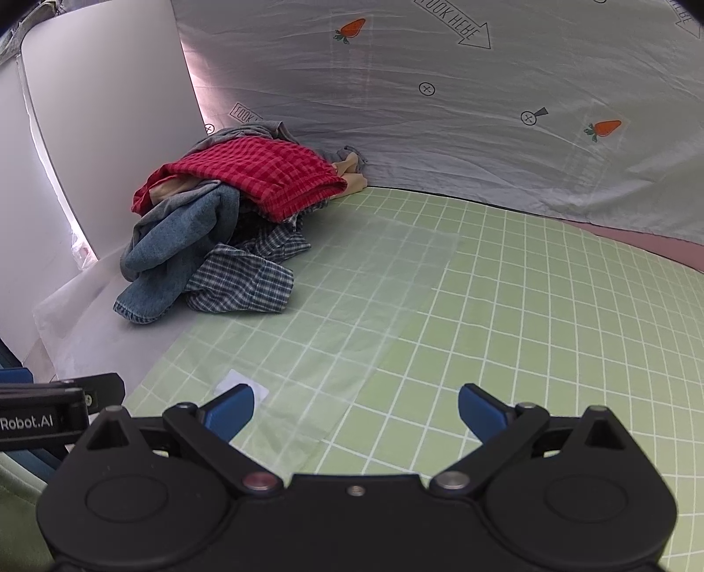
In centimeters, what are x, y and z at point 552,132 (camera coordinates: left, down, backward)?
(-33.1, -30.1, -43.2)

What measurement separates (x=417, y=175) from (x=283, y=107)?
33.5cm

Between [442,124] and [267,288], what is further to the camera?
[442,124]

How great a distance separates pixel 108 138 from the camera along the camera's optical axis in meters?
0.42

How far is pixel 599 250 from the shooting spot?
0.46 m

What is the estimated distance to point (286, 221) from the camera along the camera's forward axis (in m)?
0.43

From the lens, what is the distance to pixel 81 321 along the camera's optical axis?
0.42 meters

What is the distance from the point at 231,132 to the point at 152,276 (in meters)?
0.27

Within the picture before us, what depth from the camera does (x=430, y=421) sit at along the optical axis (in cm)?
29.0

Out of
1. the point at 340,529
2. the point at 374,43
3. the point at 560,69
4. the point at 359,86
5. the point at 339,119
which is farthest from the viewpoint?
the point at 339,119

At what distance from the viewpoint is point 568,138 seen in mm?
422

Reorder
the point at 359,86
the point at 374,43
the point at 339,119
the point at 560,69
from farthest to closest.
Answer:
the point at 339,119 → the point at 359,86 → the point at 374,43 → the point at 560,69

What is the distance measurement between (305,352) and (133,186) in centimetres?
51.8

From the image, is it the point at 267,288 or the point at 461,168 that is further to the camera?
the point at 461,168

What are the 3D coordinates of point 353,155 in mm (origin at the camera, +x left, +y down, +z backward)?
(14, -301, -598)

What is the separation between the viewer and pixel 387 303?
1.329 ft

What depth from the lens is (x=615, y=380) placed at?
0.29m

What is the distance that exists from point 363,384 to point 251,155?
0.33 meters

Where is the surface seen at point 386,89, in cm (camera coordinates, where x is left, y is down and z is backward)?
(-4.8, -40.6, -51.3)

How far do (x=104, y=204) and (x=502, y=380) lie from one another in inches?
28.04

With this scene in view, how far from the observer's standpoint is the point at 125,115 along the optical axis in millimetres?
438

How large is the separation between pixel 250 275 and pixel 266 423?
0.19 meters

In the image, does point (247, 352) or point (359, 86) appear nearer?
point (247, 352)
